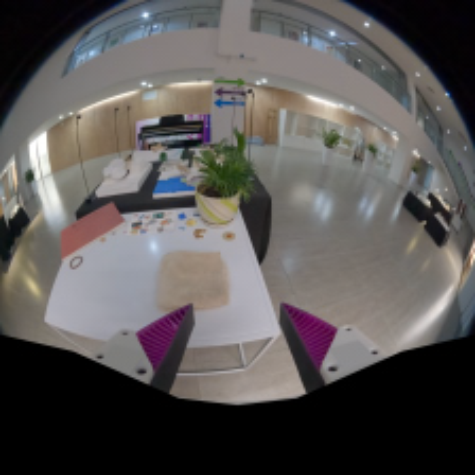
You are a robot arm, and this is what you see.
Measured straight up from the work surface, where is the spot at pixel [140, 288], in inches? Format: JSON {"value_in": 0.0}
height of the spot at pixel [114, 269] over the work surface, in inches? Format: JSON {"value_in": 0.0}
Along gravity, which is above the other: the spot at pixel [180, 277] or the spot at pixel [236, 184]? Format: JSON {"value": "spot at pixel [236, 184]"}
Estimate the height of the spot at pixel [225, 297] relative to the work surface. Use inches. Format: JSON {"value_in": 0.8}
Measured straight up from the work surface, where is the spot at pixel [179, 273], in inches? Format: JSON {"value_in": 1.1}
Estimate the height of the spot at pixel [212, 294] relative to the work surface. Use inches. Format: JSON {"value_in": 0.9}
